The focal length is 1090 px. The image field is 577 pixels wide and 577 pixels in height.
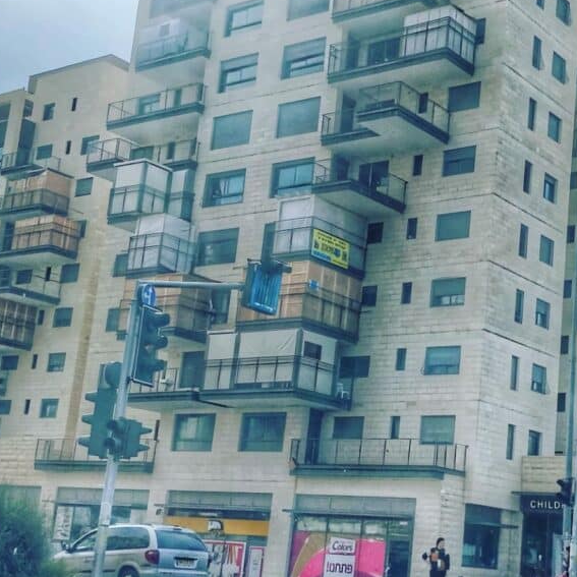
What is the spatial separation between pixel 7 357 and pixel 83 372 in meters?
6.29

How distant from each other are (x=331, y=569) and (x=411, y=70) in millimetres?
18147

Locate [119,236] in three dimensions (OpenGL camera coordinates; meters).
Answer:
(-7.74, 2.38, -51.21)

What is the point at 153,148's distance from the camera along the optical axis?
51.0 metres

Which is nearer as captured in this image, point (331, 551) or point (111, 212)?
point (331, 551)

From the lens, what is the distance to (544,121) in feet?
137

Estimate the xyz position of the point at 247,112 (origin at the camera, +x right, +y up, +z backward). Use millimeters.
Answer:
(-1683, 7374, -46312)

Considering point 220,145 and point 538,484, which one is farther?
point 220,145

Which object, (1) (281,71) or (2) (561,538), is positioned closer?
(2) (561,538)

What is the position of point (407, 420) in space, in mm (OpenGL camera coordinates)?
(4208, -4682, -38451)

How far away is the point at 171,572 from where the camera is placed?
944 inches

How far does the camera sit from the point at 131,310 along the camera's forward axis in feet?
58.5

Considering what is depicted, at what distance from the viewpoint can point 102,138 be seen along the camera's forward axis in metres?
55.0

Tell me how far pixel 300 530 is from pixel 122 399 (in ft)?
74.9

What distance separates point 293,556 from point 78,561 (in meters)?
14.8

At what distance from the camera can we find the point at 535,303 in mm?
40482

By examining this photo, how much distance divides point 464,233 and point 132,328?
23.5m

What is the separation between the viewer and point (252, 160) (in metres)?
45.3

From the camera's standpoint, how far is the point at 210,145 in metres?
47.4

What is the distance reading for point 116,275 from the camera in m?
48.5

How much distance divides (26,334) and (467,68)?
26.2 meters
